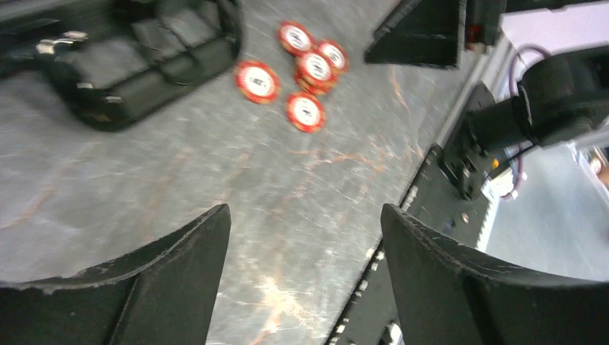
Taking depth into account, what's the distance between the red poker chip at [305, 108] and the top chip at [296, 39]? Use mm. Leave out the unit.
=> 71
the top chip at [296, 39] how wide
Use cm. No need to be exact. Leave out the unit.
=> 4
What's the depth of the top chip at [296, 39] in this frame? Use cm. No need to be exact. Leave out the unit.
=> 30
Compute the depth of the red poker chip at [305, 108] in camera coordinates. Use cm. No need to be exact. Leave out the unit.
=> 28
